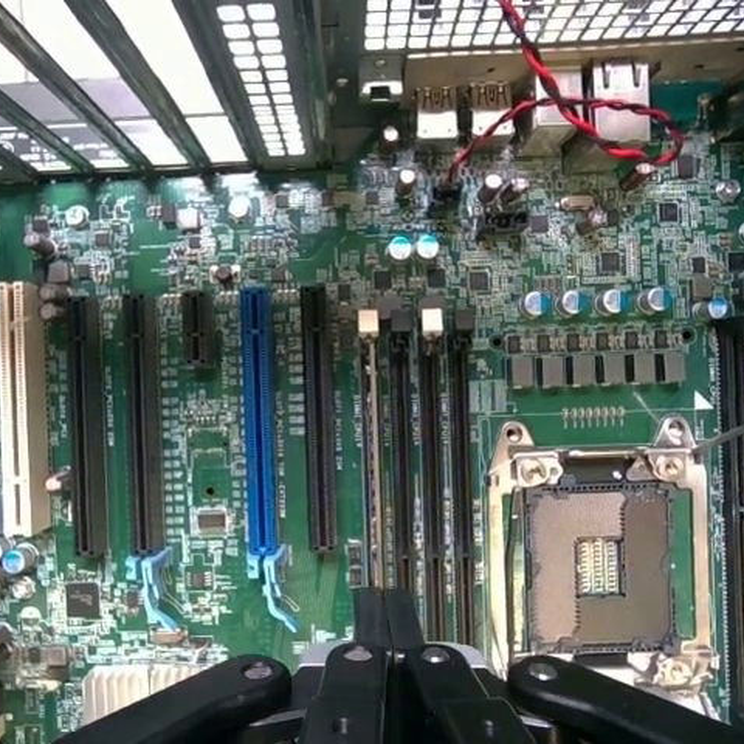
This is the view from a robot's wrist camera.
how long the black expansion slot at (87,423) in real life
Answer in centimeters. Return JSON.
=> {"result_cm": 8.8}
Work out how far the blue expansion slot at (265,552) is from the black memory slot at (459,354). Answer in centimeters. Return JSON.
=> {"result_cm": 9.4}
